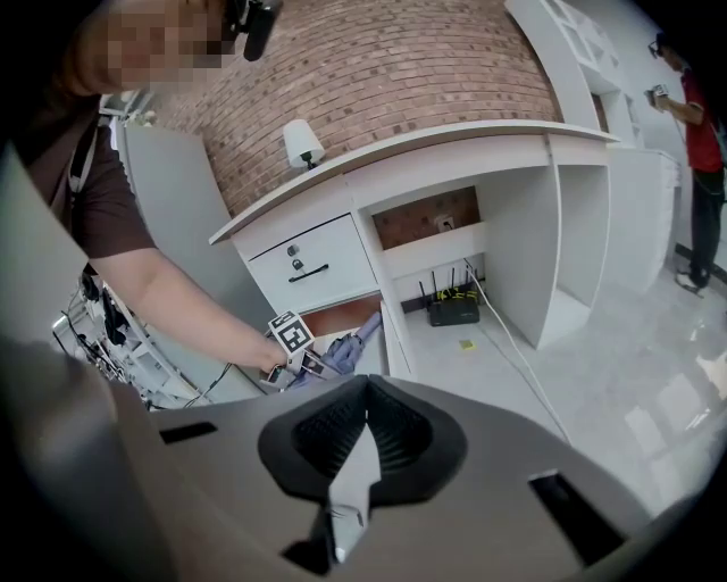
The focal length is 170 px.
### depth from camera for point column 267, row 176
Roughly 75.1 centimeters.

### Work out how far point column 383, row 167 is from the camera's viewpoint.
29.7 centimeters, roughly.

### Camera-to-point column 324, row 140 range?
Somewhere near 67.0 centimeters.

